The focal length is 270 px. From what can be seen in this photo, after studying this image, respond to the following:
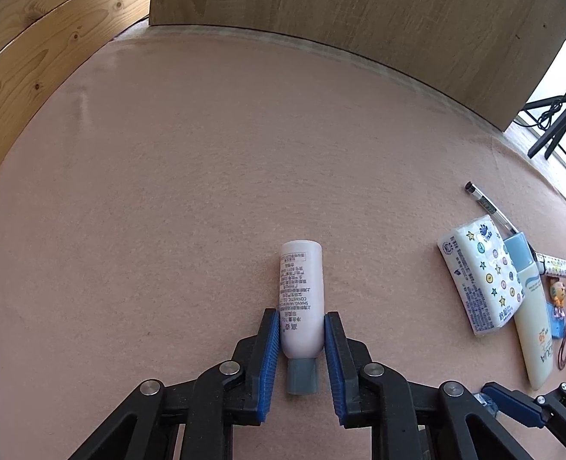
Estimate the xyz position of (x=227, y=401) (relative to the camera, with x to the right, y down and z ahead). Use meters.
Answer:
(-0.017, 0.049, 0.063)

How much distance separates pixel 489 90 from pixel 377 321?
1.206ft

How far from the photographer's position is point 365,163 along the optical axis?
0.180 meters

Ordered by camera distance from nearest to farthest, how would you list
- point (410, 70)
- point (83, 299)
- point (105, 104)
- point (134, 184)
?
1. point (83, 299)
2. point (134, 184)
3. point (105, 104)
4. point (410, 70)

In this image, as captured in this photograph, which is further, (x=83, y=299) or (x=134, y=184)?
(x=134, y=184)

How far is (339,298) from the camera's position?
0.135m

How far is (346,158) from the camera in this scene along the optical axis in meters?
0.178

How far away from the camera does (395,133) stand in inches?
8.07

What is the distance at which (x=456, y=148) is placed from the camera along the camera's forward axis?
0.220 m

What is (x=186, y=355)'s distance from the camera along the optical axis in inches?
4.29

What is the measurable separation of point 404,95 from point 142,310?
1.002ft

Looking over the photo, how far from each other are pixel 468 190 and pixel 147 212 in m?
0.252

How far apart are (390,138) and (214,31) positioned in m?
0.240

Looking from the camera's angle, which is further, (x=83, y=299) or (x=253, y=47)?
(x=253, y=47)

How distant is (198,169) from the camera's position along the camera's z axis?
0.153 m

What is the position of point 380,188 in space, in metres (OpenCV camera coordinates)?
(0.067, -0.029, 0.173)

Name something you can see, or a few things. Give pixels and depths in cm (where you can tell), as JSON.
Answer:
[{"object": "peach felt tabletop", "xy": [171, 196], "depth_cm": 14.2}, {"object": "wooden back panel", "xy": [364, 6]}]

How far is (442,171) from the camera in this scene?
198mm
